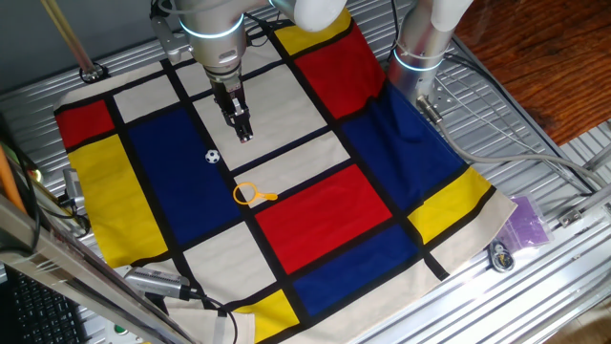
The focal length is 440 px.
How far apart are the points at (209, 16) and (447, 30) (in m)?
0.568
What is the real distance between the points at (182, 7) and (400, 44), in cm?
59.0
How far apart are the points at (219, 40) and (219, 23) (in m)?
0.037
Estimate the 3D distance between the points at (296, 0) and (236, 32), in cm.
12.9
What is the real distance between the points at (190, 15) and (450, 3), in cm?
52.9
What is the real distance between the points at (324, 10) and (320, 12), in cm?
0.7
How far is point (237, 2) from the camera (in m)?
0.658
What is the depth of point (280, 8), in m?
0.650
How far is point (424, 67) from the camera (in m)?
1.072
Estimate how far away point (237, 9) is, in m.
0.666
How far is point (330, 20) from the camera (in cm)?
65.7
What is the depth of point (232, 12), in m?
0.661
